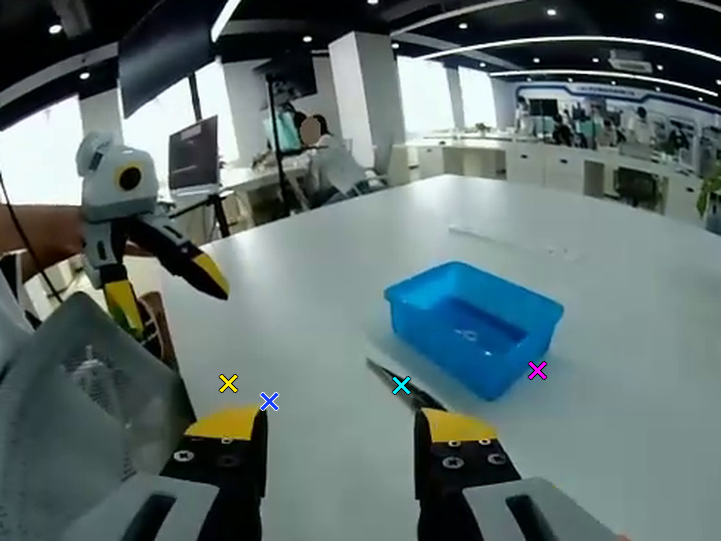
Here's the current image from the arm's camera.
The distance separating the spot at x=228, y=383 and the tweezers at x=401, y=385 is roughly 183 millimetres.
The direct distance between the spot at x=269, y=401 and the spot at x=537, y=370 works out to 267 millimetres.
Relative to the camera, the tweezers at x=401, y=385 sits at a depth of 280 millimetres.
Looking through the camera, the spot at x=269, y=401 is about 276 millimetres away.
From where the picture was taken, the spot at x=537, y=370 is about 267 millimetres away.
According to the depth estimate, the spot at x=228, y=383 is 301 millimetres from the camera.
